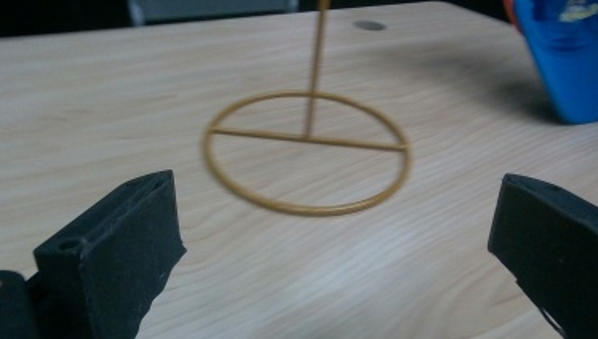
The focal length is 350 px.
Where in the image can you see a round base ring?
(307, 152)

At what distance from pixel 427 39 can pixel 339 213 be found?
15.35 inches

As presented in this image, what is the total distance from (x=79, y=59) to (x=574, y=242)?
43.3cm

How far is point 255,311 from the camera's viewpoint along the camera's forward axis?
16.4 cm

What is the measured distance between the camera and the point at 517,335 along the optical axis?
161 mm

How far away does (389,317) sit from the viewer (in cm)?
16.5

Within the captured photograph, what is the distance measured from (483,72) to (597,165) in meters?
0.179

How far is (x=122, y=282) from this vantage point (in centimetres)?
6.8

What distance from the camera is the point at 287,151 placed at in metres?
0.264

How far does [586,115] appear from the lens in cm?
33.0

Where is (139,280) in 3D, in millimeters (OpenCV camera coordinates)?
(-34, 24, 73)

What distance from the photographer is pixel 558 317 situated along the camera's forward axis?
0.072m

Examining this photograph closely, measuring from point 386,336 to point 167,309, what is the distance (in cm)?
10.3

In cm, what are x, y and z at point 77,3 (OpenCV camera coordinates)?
(-83.4, -62.4, 131.9)

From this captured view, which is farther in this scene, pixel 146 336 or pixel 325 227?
pixel 325 227

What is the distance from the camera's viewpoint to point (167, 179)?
8.6cm

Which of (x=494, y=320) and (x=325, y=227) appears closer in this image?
(x=494, y=320)

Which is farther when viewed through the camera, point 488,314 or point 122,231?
point 488,314
